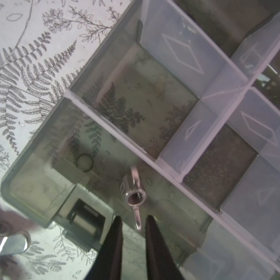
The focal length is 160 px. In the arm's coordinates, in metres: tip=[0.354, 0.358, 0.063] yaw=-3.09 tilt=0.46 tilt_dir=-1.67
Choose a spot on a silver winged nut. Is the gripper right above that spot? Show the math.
Silver winged nut: pixel (133, 194)
Going straight down, the gripper lands at: (129, 206)
Gap right in the picture ≈ 0.003 m
Gap up in the picture ≈ 0.008 m
Picture right, in the arm's axes = (cos(yaw), sin(yaw)) = (cos(-3.09), sin(-3.09)) = (-0.999, -0.052)
Picture up, in the arm's axes = (-sin(yaw), cos(yaw)) = (0.052, -0.999)
Move = gap right · picture right + gap up · picture up = 0.003 · (-0.999, -0.052) + 0.008 · (0.052, -0.999) = (-0.003, -0.008) m
Goal = tip + move = (0.354, 0.358) + (-0.003, -0.008) = (0.351, 0.350) m
Length of the move = √((-0.003)² + (-0.008)²) = 0.009 m
Lined up (within 0.02 m)? 0.009 < 0.02, so yes
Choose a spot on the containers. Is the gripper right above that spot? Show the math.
Containers: pixel (179, 55)
Going straight down, the gripper lands at: (129, 206)
Gap right in the picture ≈ 0.033 m
Gap up in the picture ≈ 0.101 m
Picture right, in the arm's axes = (cos(yaw), sin(yaw)) = (cos(-3.09), sin(-3.09)) = (-0.999, -0.052)
Picture up, in the arm's axes = (-sin(yaw), cos(yaw)) = (0.052, -0.999)
Move = gap right · picture right + gap up · picture up = 0.033 · (-0.999, -0.052) + 0.101 · (0.052, -0.999) = (-0.028, -0.103) m
Goal = tip + move = (0.354, 0.358) + (-0.028, -0.103) = (0.326, 0.255) m
Length of the move = √((-0.028)² + (-0.103)²) = 0.107 m
Lined up (within 0.02 m)? 0.107 ≥ 0.02, so no
